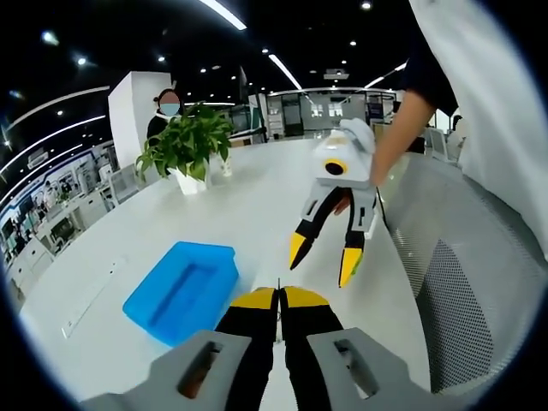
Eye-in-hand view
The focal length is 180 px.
<question>How much is the distance from the point at (127, 227) to the potted plant at (184, 151), in centimetres? Just the number.</question>
<answer>34.3</answer>
<question>Straight-line distance, the blue container at (184, 287) to the point at (316, 185), in centimetres? Just the number.</question>
<answer>26.7</answer>
<question>From the camera's point of view, is the blue container at (184, 287) more than 39 cm away? Return a boolean.</question>
<answer>False</answer>
<question>If you measured from the camera, how much farther would the potted plant at (184, 151) be than the point at (200, 229), in centimetres? Just the number.</question>
<answer>11.9</answer>
